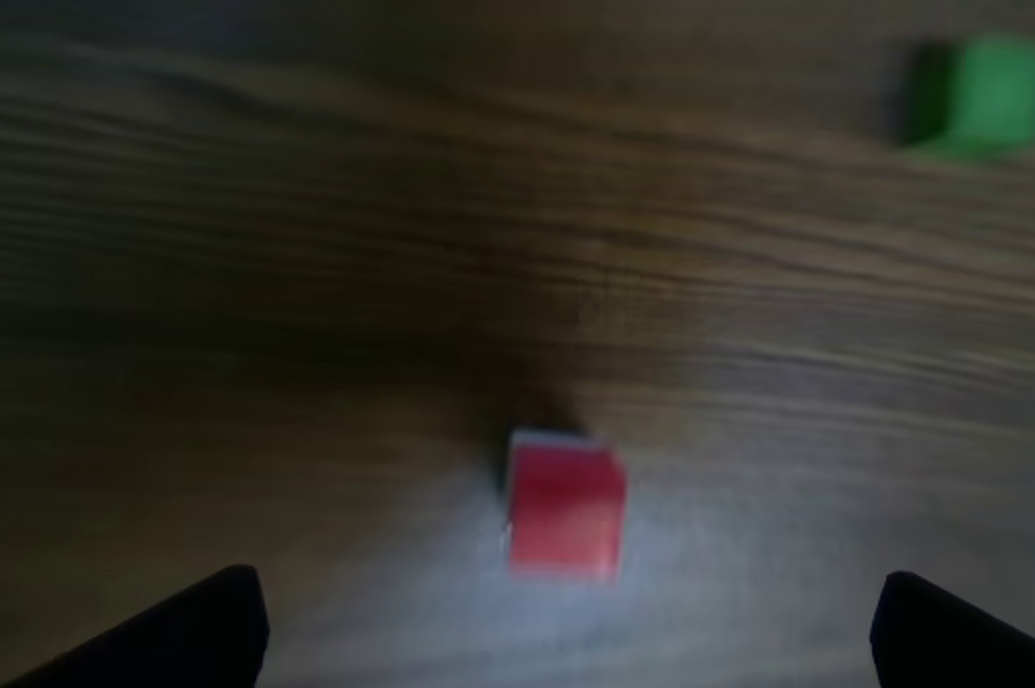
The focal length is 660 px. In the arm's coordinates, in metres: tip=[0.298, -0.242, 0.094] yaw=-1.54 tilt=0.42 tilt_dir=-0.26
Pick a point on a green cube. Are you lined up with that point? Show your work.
Green cube: at (985, 92)
Going straight down, the gripper lands at: (535, 504)
Error right in the picture ≈ 0.124 m
Error up in the picture ≈ 0.110 m
Picture right, in the arm's axes = (cos(yaw), sin(yaw)) = (cos(-1.54), sin(-1.54)) = (0.031, -1.000)
Picture up, in the arm's axes = (-sin(yaw), cos(yaw)) = (1.000, 0.031)
Move = error right · picture right + error up · picture up = 0.124 · (0.031, -1.000) + 0.110 · (1.000, 0.031) = (0.114, -0.121) m
Goal = tip + move = (0.298, -0.242) + (0.114, -0.121) = (0.412, -0.363) m
Length of the move = √(0.114² + (-0.121)²) = 0.166 m
Lined up (within 0.02 m)? 0.166 ≥ 0.02, so no
